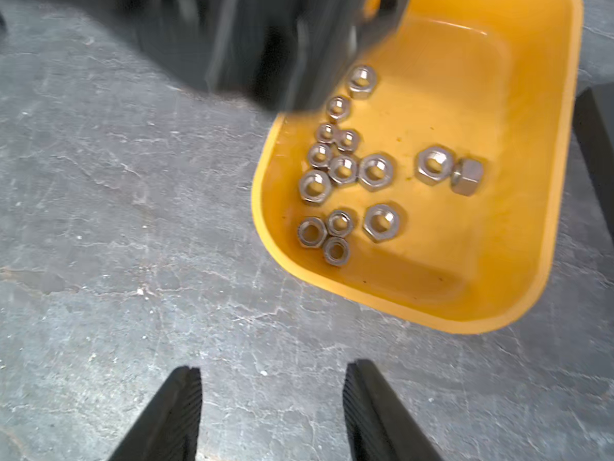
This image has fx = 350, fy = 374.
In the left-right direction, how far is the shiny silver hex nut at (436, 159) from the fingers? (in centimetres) Right 12.2 centimetres.
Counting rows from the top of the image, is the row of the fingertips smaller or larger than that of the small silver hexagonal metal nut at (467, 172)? Larger.
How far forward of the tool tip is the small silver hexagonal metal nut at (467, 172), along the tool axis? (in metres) 0.162 metres.
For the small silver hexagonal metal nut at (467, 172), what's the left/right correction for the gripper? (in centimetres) Right 13.3 centimetres.
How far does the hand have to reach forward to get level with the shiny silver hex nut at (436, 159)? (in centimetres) 18.5 centimetres.
